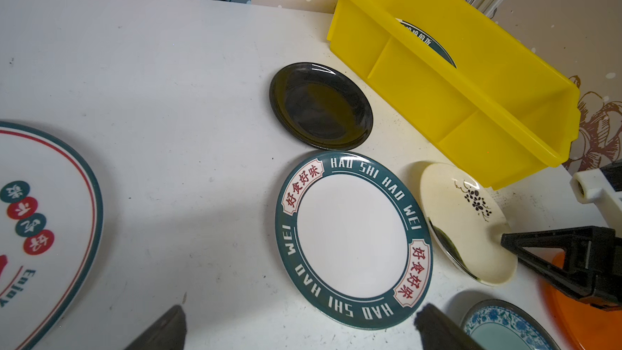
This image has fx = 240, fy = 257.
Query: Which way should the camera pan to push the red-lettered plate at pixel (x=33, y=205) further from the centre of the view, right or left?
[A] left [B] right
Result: B
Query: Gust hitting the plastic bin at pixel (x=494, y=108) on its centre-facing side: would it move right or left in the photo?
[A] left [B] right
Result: B
